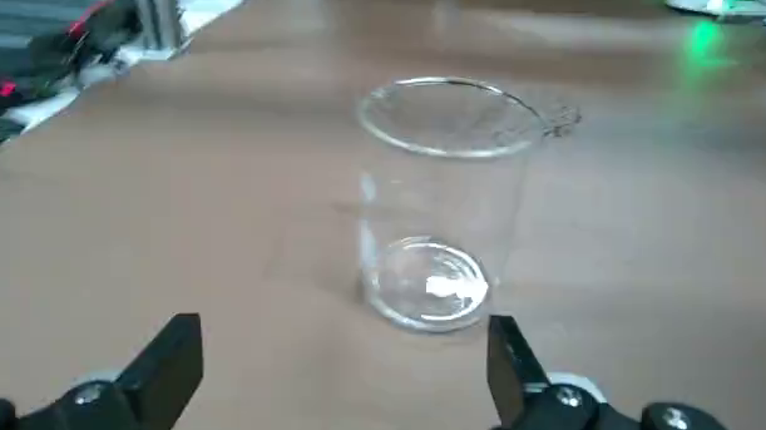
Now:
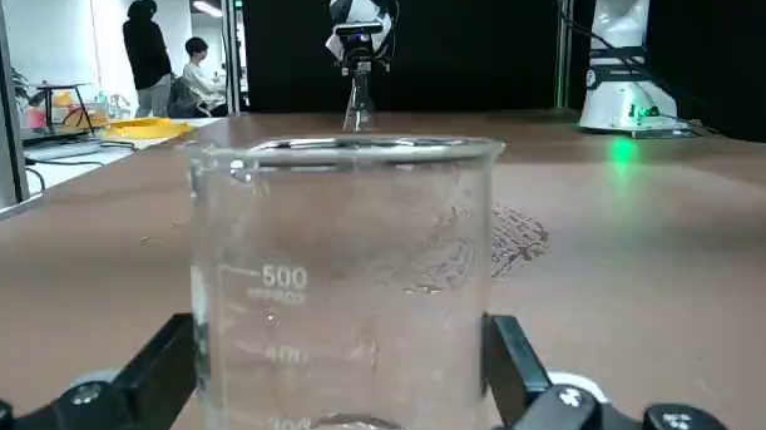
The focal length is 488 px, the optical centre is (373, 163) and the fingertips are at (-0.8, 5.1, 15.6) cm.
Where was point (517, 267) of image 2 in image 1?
[548, 141]
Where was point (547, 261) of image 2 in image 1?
[573, 139]
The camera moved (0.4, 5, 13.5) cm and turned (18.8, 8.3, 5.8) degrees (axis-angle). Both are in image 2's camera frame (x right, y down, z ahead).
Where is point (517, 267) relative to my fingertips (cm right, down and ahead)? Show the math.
Same point in image 1: (548, 141)
Lens distortion: small
With the camera's turn undone = (548, 141) rotated by (-18.8, -8.3, -5.8) degrees = (481, 288)
Parallax in x = 481 - 517 = -36 px
Pixels from centre = 481 - 373 = 108 px
Depth = (focal length · move right - pixels from centre · move ahead) / parallax = (488 · 0.4 - 108 · 13.5) / (-36) = (195.2 - 1458) / (-36) = -1262.8 / (-36) = 35.1 cm
Right of the camera = (x - centre x) · depth / focal length = (517 - 373) · 35.1 / 488 = 10.4 cm
Down from the camera = (y - centre y) · depth / focal length = (267 - 163) · 35.1 / 488 = 7.5 cm
From the fingertips = (right, down, depth) - fingertips = (10.4, 7.5, 35.1) - (-0.8, 5.1, 15.6) = (11.2, 2.4, 19.5) cm
Between the fingers? no
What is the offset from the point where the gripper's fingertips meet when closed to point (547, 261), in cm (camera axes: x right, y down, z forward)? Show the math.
Same point in image 1: (573, 139)
Lens distortion: small
With the camera's turn undone = (573, 139) rotated by (-18.8, -8.3, -5.8) degrees = (504, 283)
Parallax in x = 504 - 547 = -43 px
Pixels from centre = 504 - 373 = 131 px
Depth = (focal length · move right - pixels from centre · move ahead) / parallax = (488 · 0.4 - 131 · 13.5) / (-43) = (195.2 - 1768.5) / (-43) = -1573.3 / (-43) = 36.6 cm
Right of the camera = (x - centre x) · depth / focal length = (547 - 373) · 36.6 / 488 = 13.1 cm
Down from the camera = (y - centre y) · depth / focal length = (261 - 163) · 36.6 / 488 = 7.4 cm
From the fingertips = (right, down, depth) - fingertips = (13.1, 7.4, 36.6) - (-0.8, 5.1, 15.6) = (13.9, 2.3, 21.0) cm
Between the fingers? no
